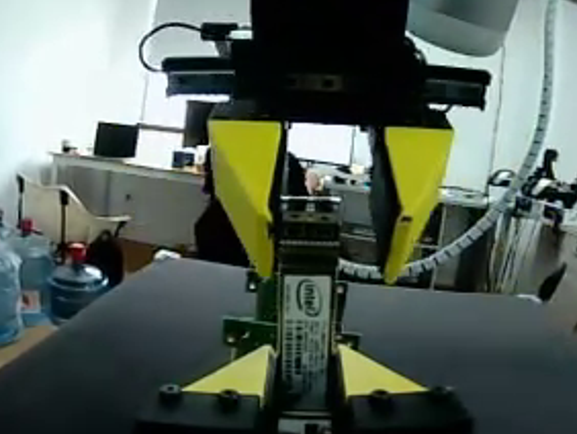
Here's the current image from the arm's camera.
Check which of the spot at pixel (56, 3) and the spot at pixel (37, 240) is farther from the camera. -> The spot at pixel (56, 3).
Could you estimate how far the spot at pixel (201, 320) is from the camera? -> 52 cm.
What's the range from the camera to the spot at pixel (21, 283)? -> 166 cm.
